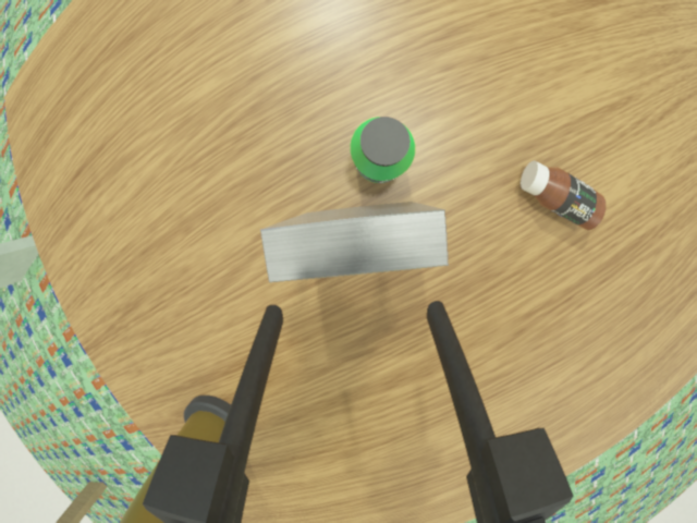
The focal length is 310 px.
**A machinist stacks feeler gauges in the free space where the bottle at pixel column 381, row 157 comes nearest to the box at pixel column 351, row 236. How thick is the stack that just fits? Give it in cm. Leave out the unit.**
2.0

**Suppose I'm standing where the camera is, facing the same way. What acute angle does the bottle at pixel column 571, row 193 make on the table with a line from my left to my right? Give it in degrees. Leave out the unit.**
19

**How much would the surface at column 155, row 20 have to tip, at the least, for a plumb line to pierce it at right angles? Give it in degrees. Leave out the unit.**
0

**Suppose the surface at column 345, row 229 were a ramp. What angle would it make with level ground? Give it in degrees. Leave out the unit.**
0

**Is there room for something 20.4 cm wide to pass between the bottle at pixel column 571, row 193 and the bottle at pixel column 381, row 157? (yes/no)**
No.

